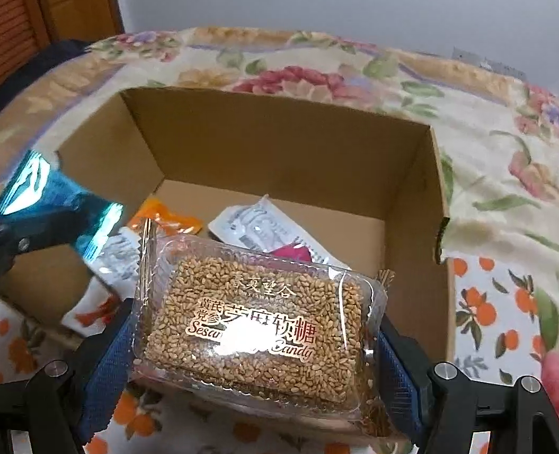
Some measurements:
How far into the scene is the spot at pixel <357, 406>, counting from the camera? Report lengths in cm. 8.8 centimeters.
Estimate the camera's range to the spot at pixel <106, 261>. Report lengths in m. 0.258 meters.
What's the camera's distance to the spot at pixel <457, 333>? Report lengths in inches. 10.3 inches.
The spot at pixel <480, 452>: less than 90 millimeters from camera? No.
